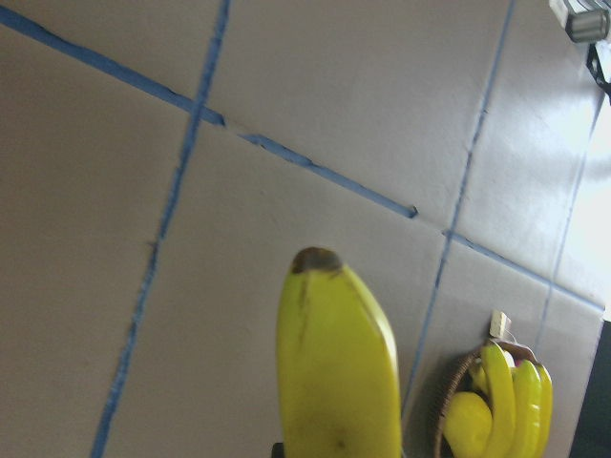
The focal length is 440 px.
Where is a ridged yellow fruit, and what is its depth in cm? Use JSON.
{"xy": [468, 425], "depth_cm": 58.0}
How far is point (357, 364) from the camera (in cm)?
14.5
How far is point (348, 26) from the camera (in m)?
0.410
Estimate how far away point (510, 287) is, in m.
0.692
